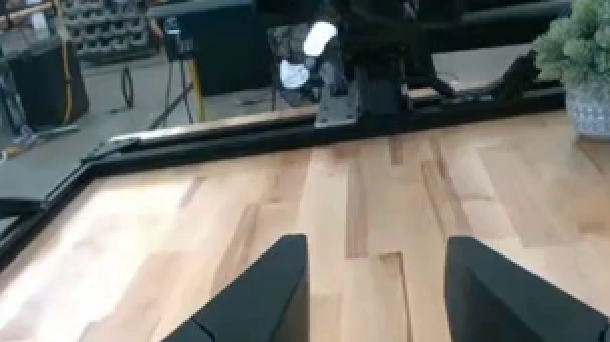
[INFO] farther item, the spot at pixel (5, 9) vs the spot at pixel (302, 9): the spot at pixel (5, 9)
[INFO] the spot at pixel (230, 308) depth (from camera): 8 cm
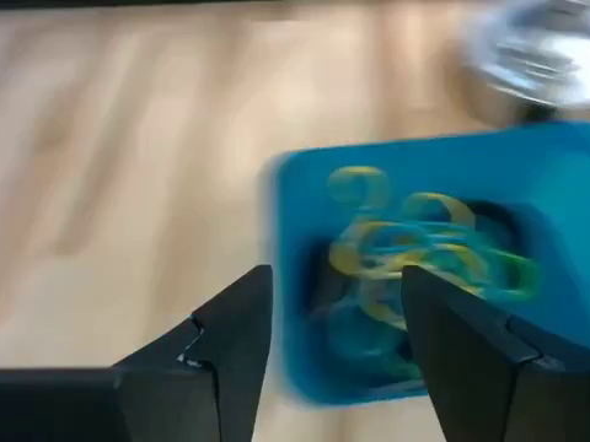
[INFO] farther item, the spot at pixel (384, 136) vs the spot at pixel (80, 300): the spot at pixel (384, 136)
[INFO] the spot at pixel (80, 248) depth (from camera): 28 cm
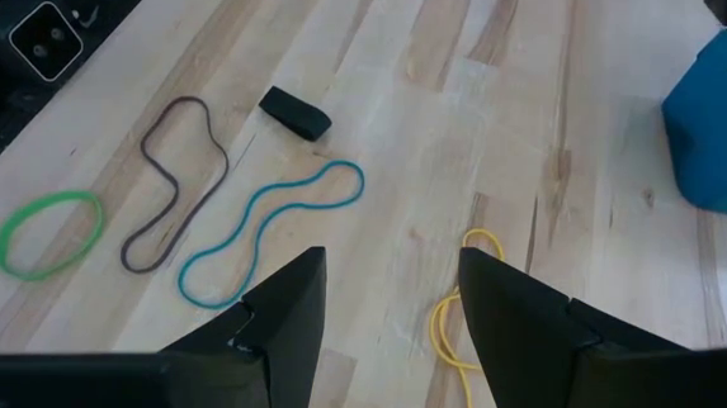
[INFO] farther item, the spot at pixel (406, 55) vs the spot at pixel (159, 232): the spot at pixel (406, 55)
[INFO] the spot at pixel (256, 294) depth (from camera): 8 cm
